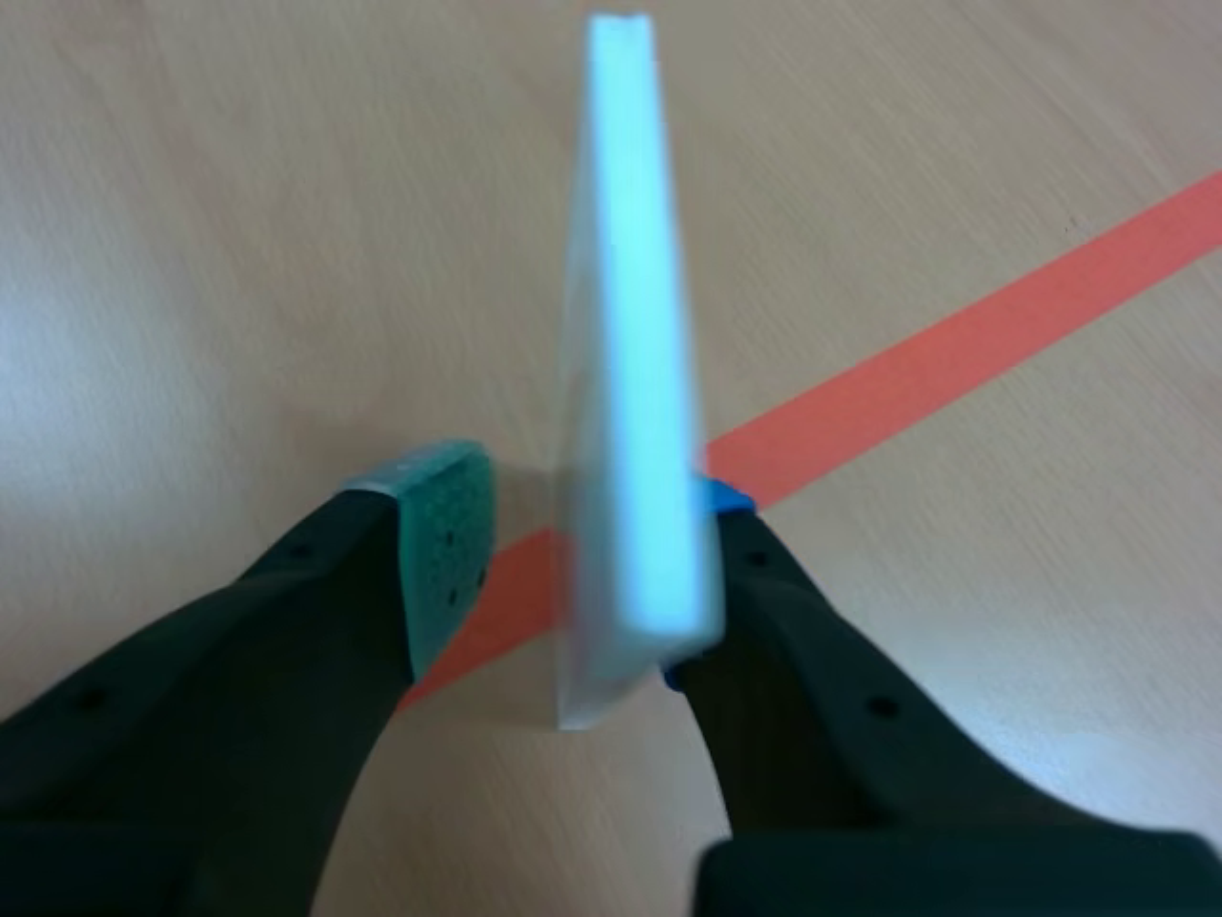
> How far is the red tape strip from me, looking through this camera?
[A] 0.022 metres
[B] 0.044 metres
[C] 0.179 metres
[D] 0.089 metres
[C] 0.179 metres
